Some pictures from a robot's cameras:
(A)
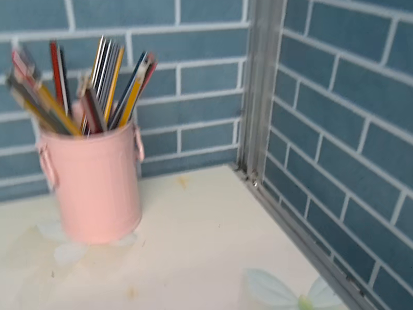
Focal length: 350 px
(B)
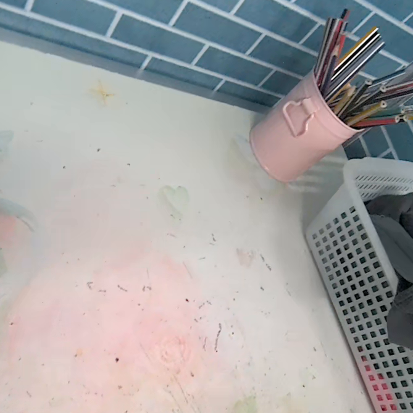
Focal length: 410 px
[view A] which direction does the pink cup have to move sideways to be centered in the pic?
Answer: right
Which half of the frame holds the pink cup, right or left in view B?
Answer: right
